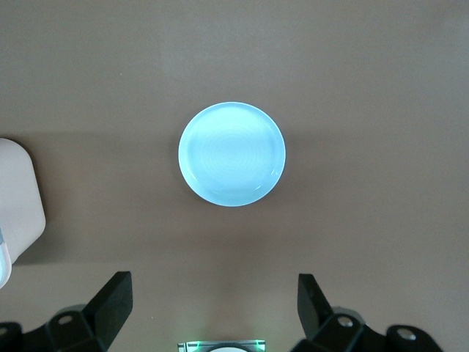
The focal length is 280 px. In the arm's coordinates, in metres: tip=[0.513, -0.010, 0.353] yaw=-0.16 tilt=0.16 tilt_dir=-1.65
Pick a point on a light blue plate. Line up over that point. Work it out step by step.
Light blue plate: at (232, 155)
Spot straight below the gripper: (225, 157)
Error right in the picture ~ 0.013 m
Error up in the picture ~ 0.004 m
Picture right, in the arm's axes = (cos(yaw), sin(yaw)) = (cos(-0.16), sin(-0.16)) = (0.987, -0.159)
Picture up, in the arm's axes = (-sin(yaw), cos(yaw)) = (0.159, 0.987)
Move = error right * picture right + error up * picture up = 0.013 * (0.987, -0.159) + 0.004 * (0.159, 0.987) = (0.013, 0.002) m
Target = tip + move = (0.513, -0.010) + (0.013, 0.002) = (0.526, -0.008) m
Distance to move = sqrt(0.013**2 + 0.002**2) = 0.013 m
Lined up before the move (within 0.02 m)? 0.013 < 0.02, so yes
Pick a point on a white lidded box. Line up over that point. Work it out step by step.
White lidded box: at (18, 193)
Spot straight below the gripper: (225, 157)
Error right in the picture ~ -0.325 m
Error up in the picture ~ -0.040 m
Picture right, in the arm's axes = (cos(yaw), sin(yaw)) = (cos(-0.16), sin(-0.16)) = (0.987, -0.159)
Picture up, in the arm's axes = (-sin(yaw), cos(yaw)) = (0.159, 0.987)
Move = error right * picture right + error up * picture up = -0.325 * (0.987, -0.159) + (-0.040) * (0.159, 0.987) = (-0.327, 0.012) m
Target = tip + move = (0.513, -0.010) + (-0.327, 0.012) = (0.186, 0.002) m
Distance to move = sqrt((-0.327)**2 + 0.012**2) = 0.327 m
Lined up before the move (within 0.02 m)? 0.327 >= 0.02, so no
